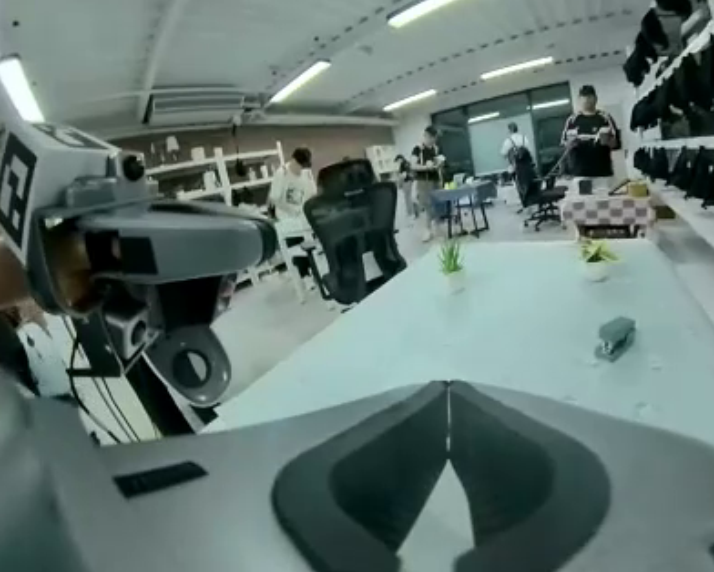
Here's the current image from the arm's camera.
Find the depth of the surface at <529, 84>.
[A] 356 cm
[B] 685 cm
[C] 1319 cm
A
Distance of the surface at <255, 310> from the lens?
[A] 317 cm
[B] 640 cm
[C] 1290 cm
A
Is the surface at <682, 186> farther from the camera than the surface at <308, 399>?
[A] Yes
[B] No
A
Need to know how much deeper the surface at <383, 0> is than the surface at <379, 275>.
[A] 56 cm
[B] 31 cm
B
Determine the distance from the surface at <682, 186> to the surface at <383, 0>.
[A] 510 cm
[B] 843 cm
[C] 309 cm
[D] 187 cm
C
